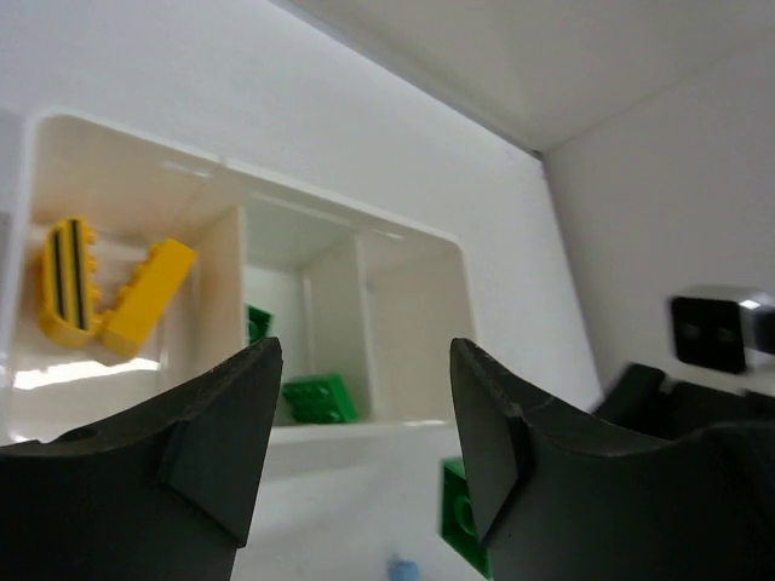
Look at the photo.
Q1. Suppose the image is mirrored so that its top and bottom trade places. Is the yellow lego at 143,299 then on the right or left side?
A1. Left.

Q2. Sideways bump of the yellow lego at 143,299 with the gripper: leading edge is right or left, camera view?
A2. Left.

